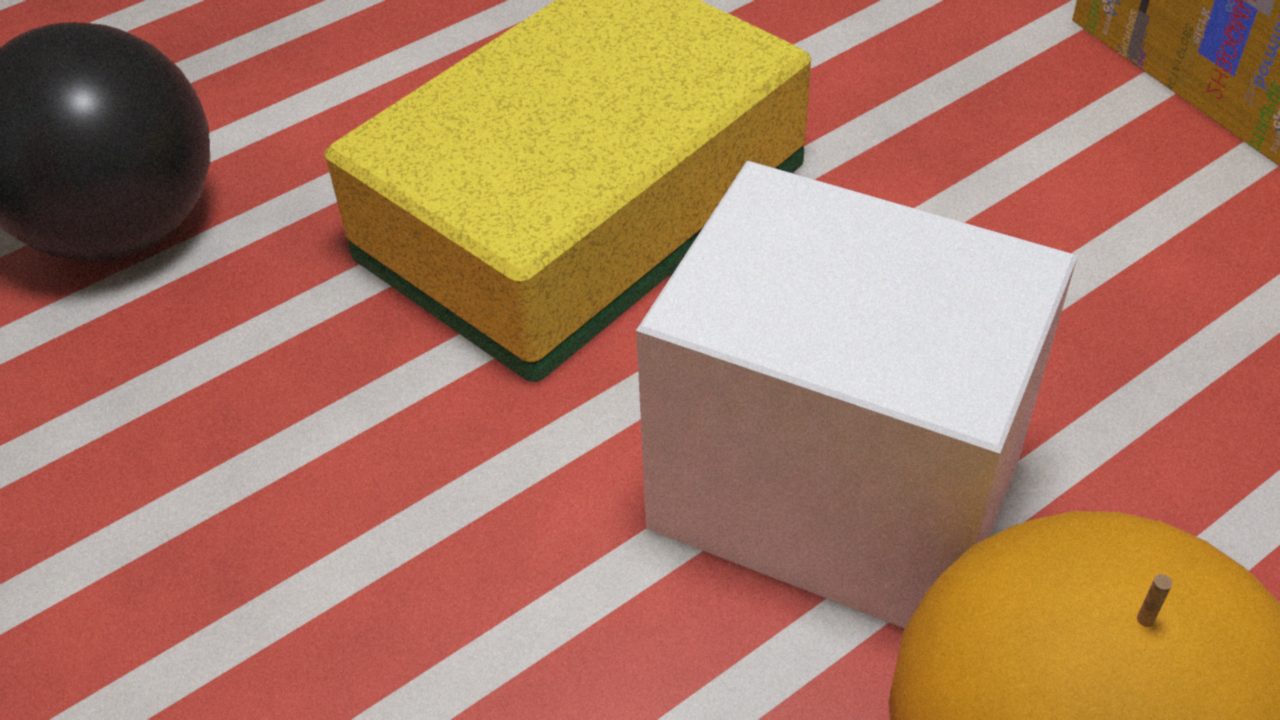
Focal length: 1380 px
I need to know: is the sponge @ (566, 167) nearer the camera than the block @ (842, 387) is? no
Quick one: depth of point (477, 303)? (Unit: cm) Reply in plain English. In camera coordinates, point (477, 303) has a depth of 30.8 centimetres.
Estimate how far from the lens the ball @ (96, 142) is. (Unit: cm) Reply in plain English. The distance between the lens and the ball @ (96, 142) is 30.7 centimetres.
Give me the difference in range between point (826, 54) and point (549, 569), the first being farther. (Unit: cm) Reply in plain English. Along the viewing axis, point (826, 54) lies beyond point (549, 569) by 11.1 centimetres.
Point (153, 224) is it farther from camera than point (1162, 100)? no
